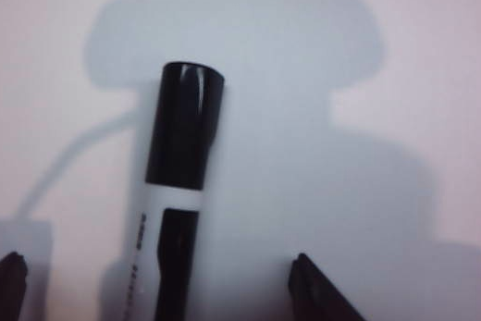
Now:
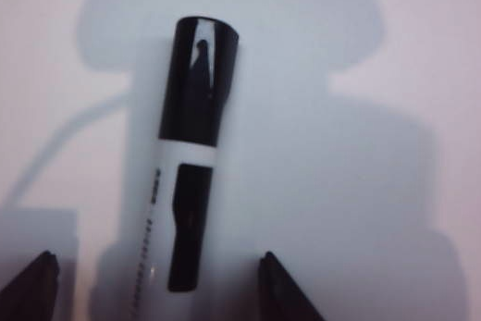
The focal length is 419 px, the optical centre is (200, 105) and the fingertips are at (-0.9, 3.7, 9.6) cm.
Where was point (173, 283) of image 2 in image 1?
out of view
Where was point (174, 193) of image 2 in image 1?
[159, 239]
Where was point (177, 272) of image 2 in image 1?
[162, 317]
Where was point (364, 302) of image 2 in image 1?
out of view
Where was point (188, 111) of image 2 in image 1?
[173, 156]
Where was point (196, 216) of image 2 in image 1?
[181, 262]
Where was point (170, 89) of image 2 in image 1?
[156, 133]
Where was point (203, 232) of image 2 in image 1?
[189, 275]
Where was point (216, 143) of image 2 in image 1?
[203, 187]
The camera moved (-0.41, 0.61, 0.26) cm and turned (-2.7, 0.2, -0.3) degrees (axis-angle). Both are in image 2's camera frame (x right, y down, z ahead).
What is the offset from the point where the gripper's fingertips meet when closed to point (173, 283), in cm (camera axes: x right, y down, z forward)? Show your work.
In image 1: out of view, so can't triangulate
Depth by eye ~ 9.7 cm
Right of the camera = (x - centre x) * depth / focal length = (173 - 200) * 9.7 / 419 = -0.6 cm
Down from the camera = (y - centre y) * depth / focal length = (283 - 105) * 9.7 / 419 = 4.1 cm
From the fingertips = (right, down, depth) - fingertips = (-0.6, 4.1, 9.7) - (-0.9, 3.7, 9.6) = (0.3, 0.4, 0.1) cm
If I closed now, would that point be between the fingertips? yes
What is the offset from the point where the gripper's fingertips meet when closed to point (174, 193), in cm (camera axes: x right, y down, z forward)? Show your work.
In image 1: (159, 239)
Lens distortion: small
Corrected for the turn = (159, 239) rotated by (2.7, -0.2, 0.3) degrees = (157, 217)
Disparity in y = 217 - 193 = 24 px
Pixels from centre = 217 - 105 = 112 px
Depth = (focal length * move down - pixels from centre * move ahead) / disparity = (419 * 0.61 - 112 * 0.26) / 24 = (255.59 - 29.12) / 24 = 226.47 / 24 = 9.4 cm
Right of the camera = (x - centre x) * depth / focal length = (174 - 200) * 9.4 / 419 = -0.6 cm
Down from the camera = (y - centre y) * depth / focal length = (193 - 105) * 9.4 / 419 = 2.0 cm
From the fingertips = (right, down, depth) - fingertips = (-0.6, 2.0, 9.4) - (-0.9, 3.7, 9.6) = (0.3, -1.7, -0.2) cm
If I closed now, would that point be between the fingertips? maybe
